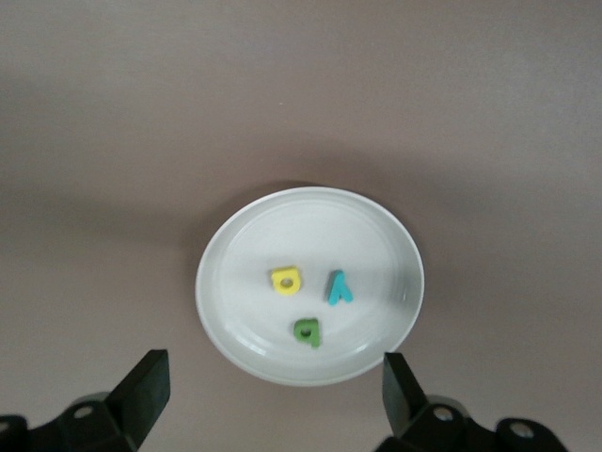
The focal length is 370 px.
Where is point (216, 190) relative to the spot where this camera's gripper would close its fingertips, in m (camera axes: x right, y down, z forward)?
(-0.062, -0.091, 0.144)

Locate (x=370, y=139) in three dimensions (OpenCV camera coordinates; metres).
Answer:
(0.055, -0.072, 0.297)

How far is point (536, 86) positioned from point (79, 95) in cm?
35.9

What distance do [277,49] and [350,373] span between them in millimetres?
295

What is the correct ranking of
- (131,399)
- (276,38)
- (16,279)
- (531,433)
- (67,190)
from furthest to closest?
(16,279) → (67,190) → (276,38) → (131,399) → (531,433)

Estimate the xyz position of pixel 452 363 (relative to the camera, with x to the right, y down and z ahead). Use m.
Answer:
(0.158, 0.143, 0.381)

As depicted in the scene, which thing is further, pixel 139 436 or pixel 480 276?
pixel 480 276

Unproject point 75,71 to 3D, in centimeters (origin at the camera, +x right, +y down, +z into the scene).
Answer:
(-17.2, -11.8, 27.2)

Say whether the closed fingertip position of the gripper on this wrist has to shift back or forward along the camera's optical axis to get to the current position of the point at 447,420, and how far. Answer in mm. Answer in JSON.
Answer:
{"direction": "back", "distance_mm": 63}

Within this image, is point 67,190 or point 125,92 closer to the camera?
point 125,92

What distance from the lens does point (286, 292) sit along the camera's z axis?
0.331 meters

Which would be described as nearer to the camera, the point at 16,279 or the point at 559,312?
the point at 16,279

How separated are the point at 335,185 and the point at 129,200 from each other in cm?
17.6

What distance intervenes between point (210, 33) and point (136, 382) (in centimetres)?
24.4

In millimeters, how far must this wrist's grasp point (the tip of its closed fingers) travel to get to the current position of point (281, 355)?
206

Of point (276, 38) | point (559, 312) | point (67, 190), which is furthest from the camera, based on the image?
point (559, 312)

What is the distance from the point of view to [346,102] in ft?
0.941

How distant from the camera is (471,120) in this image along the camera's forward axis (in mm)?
295

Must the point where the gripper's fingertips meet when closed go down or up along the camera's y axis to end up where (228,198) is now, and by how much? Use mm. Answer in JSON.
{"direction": "up", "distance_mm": 85}

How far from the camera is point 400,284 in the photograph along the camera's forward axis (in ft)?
1.086

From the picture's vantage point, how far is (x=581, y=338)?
1.235 feet

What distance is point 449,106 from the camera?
29.1 centimetres

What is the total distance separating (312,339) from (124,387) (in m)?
0.249

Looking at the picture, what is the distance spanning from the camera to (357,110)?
0.948 feet

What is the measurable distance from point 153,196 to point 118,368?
19.3 centimetres

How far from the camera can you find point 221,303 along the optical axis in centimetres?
33.1

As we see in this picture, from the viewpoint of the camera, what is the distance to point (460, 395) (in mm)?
398
